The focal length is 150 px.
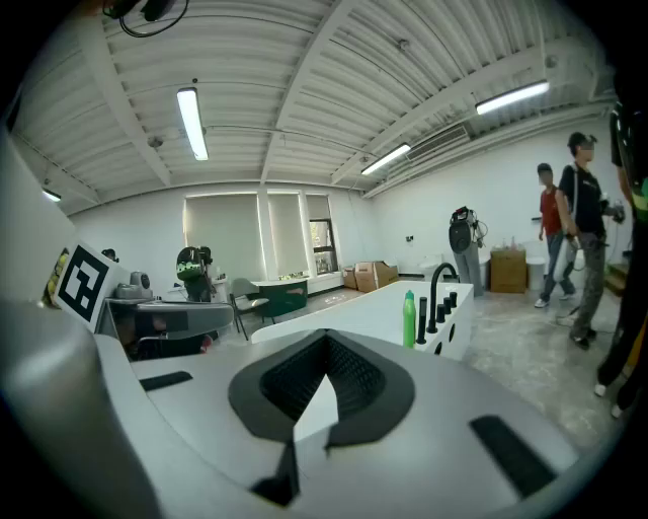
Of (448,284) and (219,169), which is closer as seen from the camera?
(448,284)

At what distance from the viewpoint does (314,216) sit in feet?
12.21

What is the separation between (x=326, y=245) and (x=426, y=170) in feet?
9.89

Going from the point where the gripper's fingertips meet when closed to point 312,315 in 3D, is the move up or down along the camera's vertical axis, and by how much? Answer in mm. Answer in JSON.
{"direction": "down", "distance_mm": 343}

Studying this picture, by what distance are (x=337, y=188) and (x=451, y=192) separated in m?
2.75

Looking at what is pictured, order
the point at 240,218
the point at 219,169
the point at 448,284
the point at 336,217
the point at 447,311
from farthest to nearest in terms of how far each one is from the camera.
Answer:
the point at 336,217, the point at 240,218, the point at 219,169, the point at 448,284, the point at 447,311

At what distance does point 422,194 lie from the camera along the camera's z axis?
306.1 cm

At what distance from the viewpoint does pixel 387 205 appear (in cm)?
400.9

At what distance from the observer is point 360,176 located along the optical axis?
365.5 cm

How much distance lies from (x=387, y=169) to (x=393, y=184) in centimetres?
41.0

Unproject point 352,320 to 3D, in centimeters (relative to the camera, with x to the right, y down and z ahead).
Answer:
(16.0, 39.4, 90.4)

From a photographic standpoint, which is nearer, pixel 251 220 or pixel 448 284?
pixel 448 284

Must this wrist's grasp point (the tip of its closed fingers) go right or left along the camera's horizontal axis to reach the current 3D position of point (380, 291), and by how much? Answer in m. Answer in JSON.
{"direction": "right", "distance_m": 0.494}

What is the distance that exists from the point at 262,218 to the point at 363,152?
2344 millimetres

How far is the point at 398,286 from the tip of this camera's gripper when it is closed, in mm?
1480

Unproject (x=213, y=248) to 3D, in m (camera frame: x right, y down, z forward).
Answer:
(-2.261, -0.173, 2.617)

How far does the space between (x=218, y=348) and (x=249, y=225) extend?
2341 millimetres

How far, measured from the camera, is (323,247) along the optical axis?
392.3 cm

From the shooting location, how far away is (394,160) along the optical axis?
9.577ft

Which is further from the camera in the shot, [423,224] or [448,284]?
[423,224]

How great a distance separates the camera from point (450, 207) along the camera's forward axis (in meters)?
2.60

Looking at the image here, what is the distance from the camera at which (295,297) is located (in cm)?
264.4

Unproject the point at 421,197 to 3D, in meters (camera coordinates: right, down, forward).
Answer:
(2.205, -1.410, 3.101)

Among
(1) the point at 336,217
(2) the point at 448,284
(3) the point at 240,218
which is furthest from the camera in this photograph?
(1) the point at 336,217

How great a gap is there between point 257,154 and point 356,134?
1.72 meters

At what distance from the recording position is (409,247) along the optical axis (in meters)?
3.61

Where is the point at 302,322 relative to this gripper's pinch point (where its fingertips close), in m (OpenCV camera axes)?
(-0.151, 0.361, 0.812)
